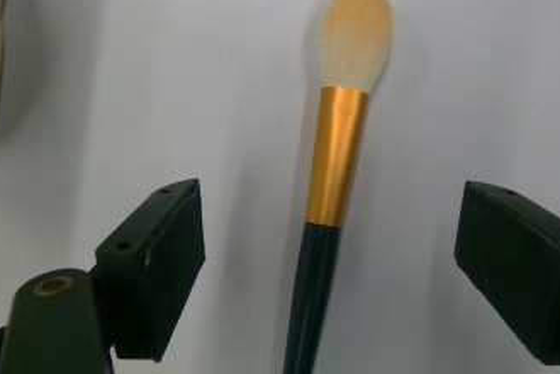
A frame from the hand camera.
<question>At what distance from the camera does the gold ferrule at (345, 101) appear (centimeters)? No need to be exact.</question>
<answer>12 cm, roughly.</answer>
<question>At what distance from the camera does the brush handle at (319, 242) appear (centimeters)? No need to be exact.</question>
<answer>12 cm, roughly.</answer>
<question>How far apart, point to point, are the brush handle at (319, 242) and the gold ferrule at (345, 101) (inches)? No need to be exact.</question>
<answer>2 in or so.</answer>
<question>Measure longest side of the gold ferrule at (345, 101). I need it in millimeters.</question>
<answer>I'd put the gold ferrule at (345, 101) at 45 mm.</answer>
